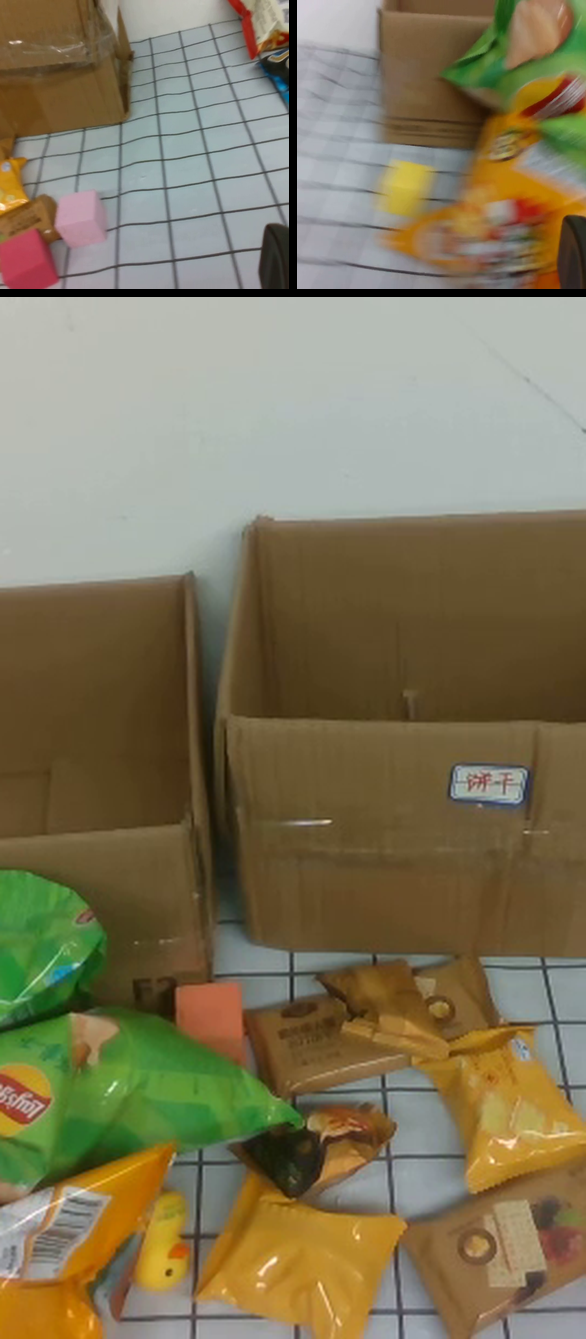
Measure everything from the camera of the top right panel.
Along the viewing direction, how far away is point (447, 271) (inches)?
About 11.9 in.

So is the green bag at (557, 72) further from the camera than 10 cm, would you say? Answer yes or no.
Yes.

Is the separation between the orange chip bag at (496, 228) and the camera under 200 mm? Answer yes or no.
No.

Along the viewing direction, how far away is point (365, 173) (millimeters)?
About 382 mm.

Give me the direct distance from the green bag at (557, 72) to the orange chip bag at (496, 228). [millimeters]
About 125 mm.

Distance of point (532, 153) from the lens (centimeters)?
About 26.4 cm.

